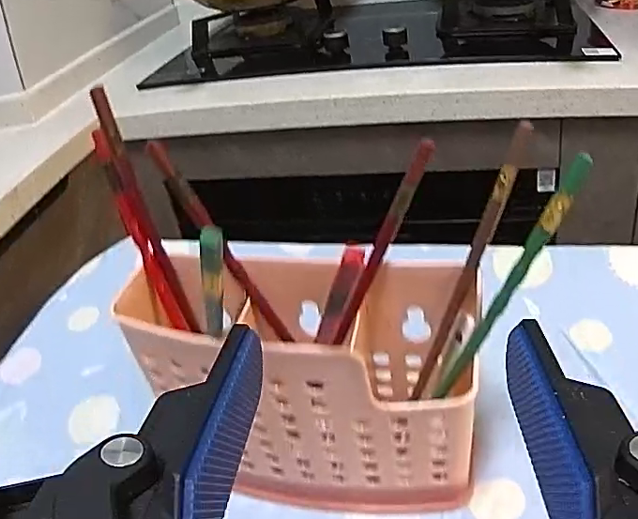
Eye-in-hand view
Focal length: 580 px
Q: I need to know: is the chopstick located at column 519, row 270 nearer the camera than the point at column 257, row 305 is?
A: Yes
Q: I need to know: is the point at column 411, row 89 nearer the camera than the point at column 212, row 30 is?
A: Yes
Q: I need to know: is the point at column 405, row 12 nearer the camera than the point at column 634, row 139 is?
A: No
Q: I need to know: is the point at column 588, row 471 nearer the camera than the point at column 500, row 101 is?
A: Yes
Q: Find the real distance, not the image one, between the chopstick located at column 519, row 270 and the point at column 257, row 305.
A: Roughly 5.6 inches
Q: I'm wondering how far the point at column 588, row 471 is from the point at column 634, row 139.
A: Roughly 28.8 inches
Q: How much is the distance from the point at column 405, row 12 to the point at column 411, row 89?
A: Roughly 16.1 inches
